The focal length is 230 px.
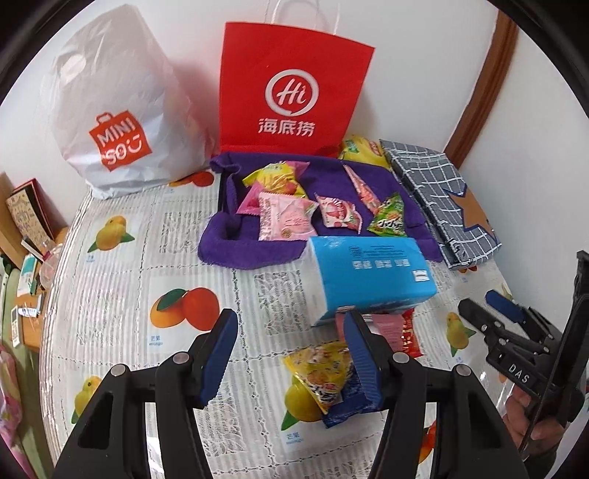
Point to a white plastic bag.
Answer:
(110, 111)

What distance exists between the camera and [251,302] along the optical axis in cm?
25.0

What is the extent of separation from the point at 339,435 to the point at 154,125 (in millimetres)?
438

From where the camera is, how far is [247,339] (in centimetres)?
22.4

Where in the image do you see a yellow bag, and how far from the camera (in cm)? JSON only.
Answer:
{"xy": [361, 147], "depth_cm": 43.6}

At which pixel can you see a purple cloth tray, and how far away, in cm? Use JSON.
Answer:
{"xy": [254, 251], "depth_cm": 25.4}

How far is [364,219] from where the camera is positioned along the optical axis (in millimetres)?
359

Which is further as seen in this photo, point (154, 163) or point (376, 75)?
point (376, 75)

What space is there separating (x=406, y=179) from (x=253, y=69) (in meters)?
0.348

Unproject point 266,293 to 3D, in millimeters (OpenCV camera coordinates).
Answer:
(-27, 43, 260)

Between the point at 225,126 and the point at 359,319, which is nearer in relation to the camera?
the point at 359,319

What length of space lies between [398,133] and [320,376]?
1.996ft

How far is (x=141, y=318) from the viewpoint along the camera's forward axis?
8.27 inches

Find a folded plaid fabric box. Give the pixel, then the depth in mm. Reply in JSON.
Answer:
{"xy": [434, 192], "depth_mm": 435}

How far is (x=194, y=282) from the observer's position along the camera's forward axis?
0.251 m

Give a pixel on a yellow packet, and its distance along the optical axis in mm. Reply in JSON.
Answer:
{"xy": [320, 372], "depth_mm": 166}

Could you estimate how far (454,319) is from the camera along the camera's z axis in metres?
0.278

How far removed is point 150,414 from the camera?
0.500 ft

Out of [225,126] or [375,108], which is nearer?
[225,126]

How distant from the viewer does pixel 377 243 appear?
0.829ft

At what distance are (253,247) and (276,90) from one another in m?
0.249

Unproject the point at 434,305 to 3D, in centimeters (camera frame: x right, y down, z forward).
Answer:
(21.8, 7.5, 28.8)

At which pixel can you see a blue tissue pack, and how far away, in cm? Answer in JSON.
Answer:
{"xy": [372, 273], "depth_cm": 22.7}
